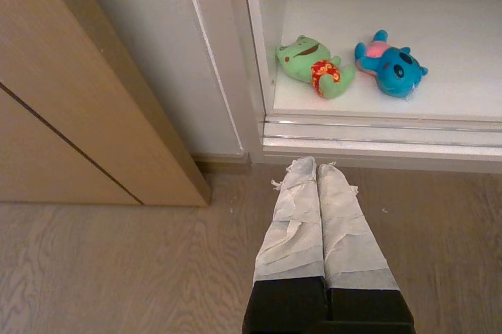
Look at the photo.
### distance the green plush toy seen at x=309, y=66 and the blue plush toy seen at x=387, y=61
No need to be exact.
175 millimetres.

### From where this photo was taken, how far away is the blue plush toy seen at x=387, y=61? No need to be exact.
726 millimetres.

